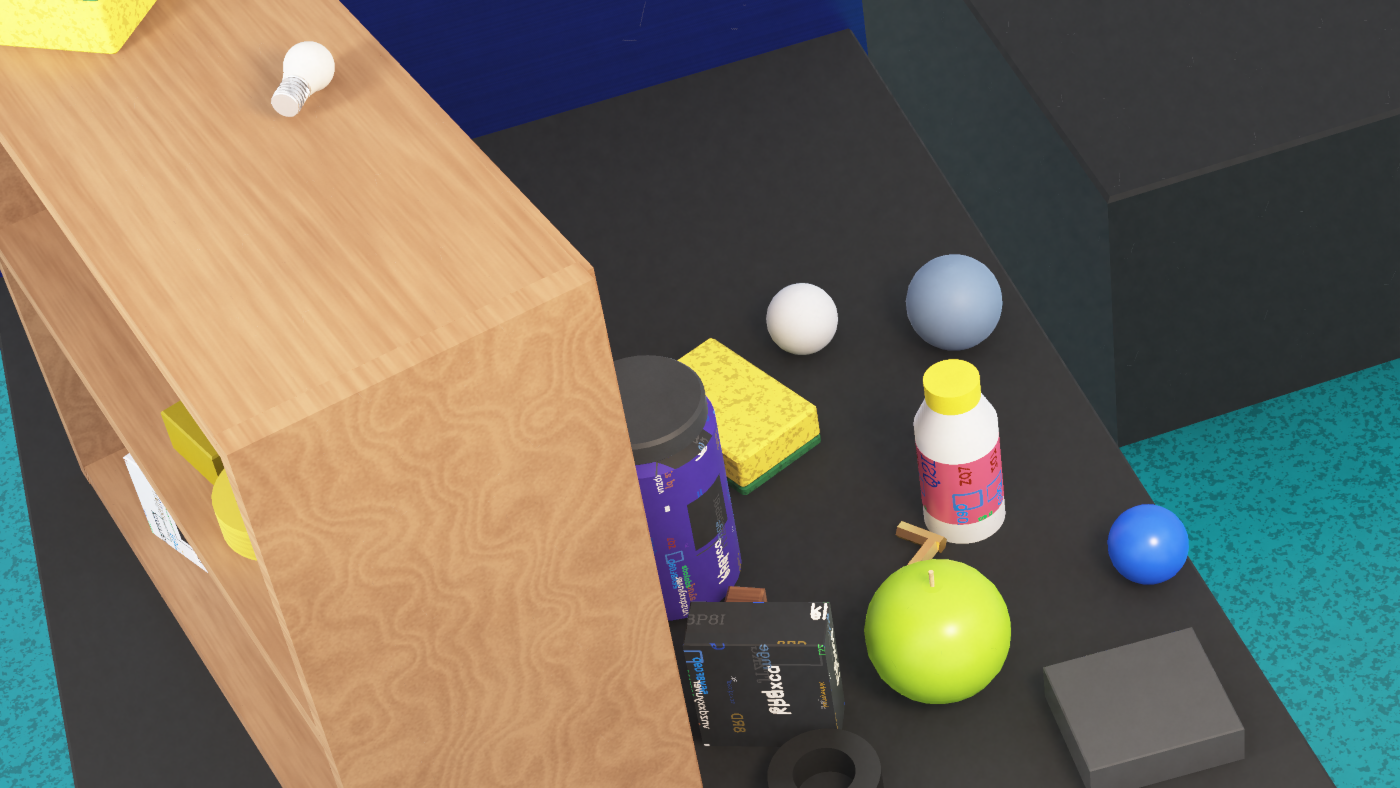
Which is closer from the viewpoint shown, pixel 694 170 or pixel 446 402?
pixel 446 402

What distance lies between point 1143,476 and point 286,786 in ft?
4.224

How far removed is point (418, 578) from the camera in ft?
3.781

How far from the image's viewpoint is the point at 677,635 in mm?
1472

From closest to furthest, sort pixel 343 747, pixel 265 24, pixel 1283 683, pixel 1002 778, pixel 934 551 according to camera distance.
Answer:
pixel 343 747 < pixel 265 24 < pixel 1002 778 < pixel 934 551 < pixel 1283 683

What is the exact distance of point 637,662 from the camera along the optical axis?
4.119 ft

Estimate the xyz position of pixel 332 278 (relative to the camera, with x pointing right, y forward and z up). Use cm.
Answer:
(-15.4, 113.5, 4.8)

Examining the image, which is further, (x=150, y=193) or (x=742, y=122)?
(x=742, y=122)

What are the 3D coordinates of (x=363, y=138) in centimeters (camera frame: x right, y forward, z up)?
(-15.0, 120.5, 11.4)

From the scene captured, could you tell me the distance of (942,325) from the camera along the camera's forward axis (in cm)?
157.6

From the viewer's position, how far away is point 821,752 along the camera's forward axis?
4.521 ft

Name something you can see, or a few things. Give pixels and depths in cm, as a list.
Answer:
- bulb (302, 76): 121.6 cm

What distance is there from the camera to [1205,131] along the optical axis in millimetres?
2404

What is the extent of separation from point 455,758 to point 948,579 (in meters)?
0.292

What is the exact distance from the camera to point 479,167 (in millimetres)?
1178

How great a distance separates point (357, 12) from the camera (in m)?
1.743

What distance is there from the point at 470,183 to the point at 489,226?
0.033 meters

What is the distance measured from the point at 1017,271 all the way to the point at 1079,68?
28.3cm
